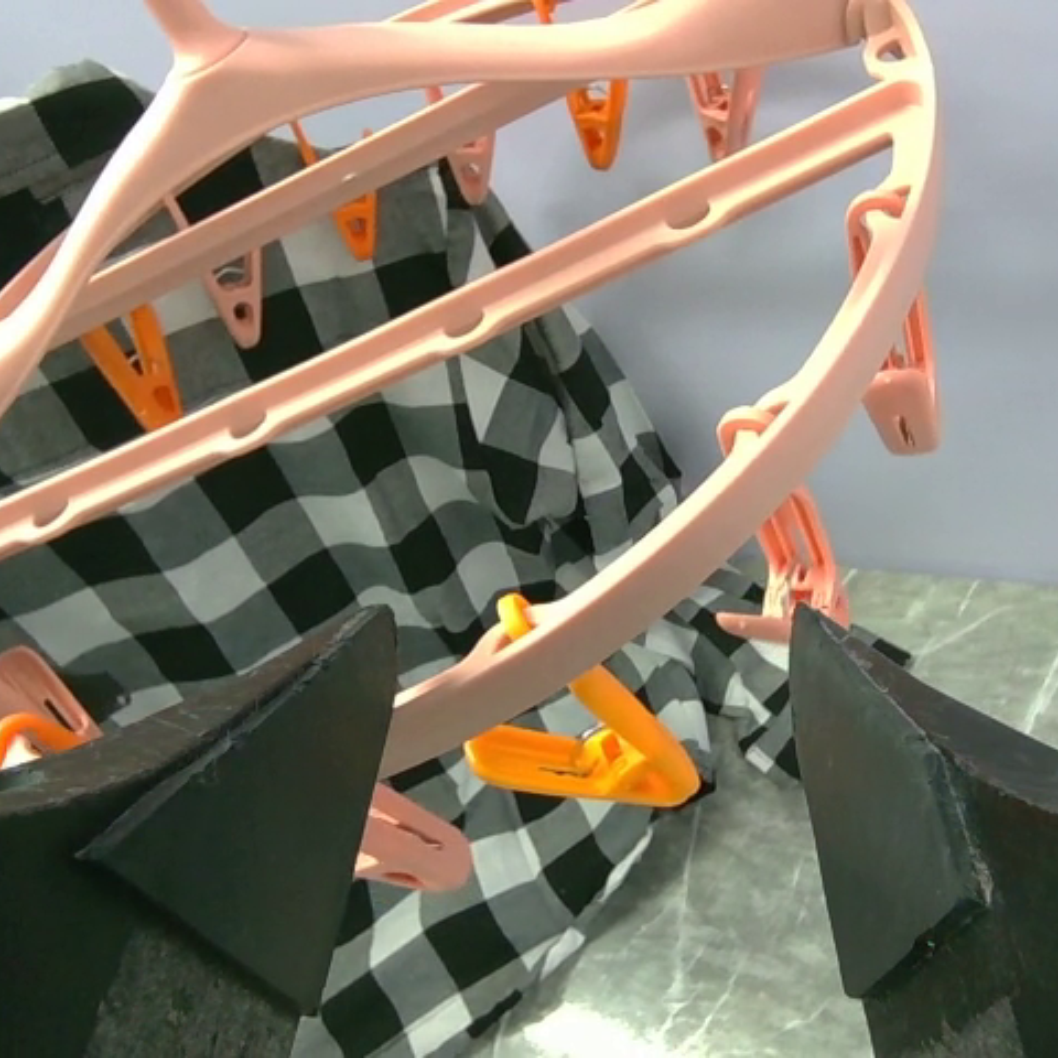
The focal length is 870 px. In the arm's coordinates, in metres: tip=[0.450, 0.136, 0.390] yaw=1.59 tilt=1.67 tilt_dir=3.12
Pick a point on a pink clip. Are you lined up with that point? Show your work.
Pink clip: at (413, 849)
Spot straight below the gripper: (586, 631)
Gap right in the picture ≈ -0.063 m
Gap up in the picture ≈ -0.006 m
Picture right, in the arm's axes = (cos(yaw), sin(yaw)) = (cos(1.59), sin(1.59)) = (-0.019, 1.000)
Picture up, in the arm's axes = (-sin(yaw), cos(yaw)) = (-1.000, -0.019)
Move = gap right × picture right + gap up × picture up = -0.063 × (-0.019, 1.000) + (-0.006) × (-1.000, -0.019) = (0.007, -0.063) m
New position = tip + move = (0.450, 0.136) + (0.007, -0.063) = (0.457, 0.073) m
Distance to move = √(0.007² + (-0.063)²) = 0.063 m
Lined up (within 0.02 m)? 0.063 ≥ 0.02, so no
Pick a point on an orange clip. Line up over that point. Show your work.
Orange clip: at (629, 761)
Spot straight below the gripper: (586, 631)
Gap right in the picture ≈ -0.009 m (as if seen from straight overhead; perspective puts the point's pixel right of the landing spot)
Gap up in the picture ≈ 0.002 m
Picture right, in the arm's axes = (cos(yaw), sin(yaw)) = (cos(1.59), sin(1.59)) = (-0.019, 1.000)
Picture up, in the arm's axes = (-sin(yaw), cos(yaw)) = (-1.000, -0.019)
Move = gap right × picture right + gap up × picture up = -0.009 × (-0.019, 1.000) + 0.002 × (-1.000, -0.019) = (-0.002, -0.009) m
New position = tip + move = (0.450, 0.136) + (-0.002, -0.009) = (0.448, 0.127) m
Distance to move = √((-0.002)² + (-0.009)²) = 0.009 m
Lined up before the move (within 0.02 m)? 0.009 < 0.02, so yes
